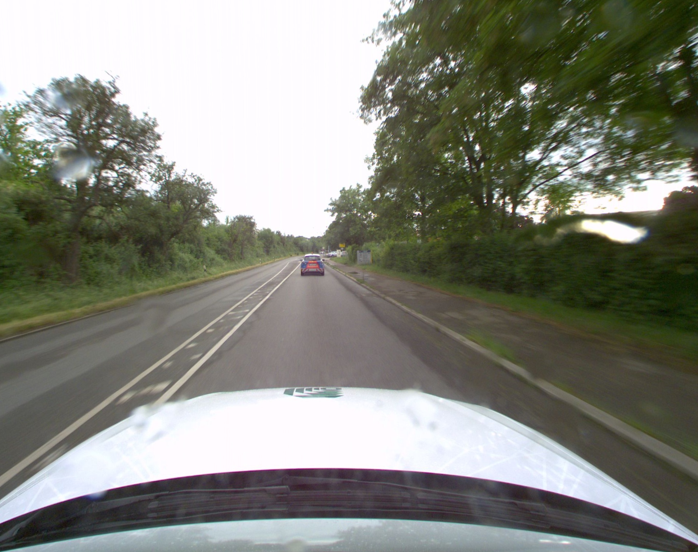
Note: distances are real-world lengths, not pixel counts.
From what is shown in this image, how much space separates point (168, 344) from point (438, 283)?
11.2 metres

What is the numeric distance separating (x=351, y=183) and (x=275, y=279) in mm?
28322

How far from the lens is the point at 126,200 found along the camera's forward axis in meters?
18.4

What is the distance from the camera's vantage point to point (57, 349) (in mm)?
5866

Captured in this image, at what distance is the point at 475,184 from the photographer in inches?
522

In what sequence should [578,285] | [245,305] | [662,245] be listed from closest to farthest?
[662,245] → [578,285] → [245,305]

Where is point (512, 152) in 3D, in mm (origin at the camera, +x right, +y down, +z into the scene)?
(3045, -2329, 6999)

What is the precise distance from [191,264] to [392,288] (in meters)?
21.2

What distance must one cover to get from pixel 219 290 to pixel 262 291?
113 inches

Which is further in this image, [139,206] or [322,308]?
[139,206]

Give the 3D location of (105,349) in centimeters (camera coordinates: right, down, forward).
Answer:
(-420, 126, 570)

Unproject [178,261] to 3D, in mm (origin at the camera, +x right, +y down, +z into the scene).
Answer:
(-13779, -1129, 26875)

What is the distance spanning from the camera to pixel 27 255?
1305cm

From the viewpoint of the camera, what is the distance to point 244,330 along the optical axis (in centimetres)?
696

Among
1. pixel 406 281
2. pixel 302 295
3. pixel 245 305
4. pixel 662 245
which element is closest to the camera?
pixel 662 245

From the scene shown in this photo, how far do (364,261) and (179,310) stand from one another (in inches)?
1070

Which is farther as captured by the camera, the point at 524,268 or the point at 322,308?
the point at 524,268

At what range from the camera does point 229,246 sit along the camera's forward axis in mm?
46827

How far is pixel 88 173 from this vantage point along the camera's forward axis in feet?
39.6

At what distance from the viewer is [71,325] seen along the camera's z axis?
8.28 meters

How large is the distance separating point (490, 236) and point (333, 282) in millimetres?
8755

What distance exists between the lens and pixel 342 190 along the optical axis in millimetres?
42051

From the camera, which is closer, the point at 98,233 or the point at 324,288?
the point at 324,288
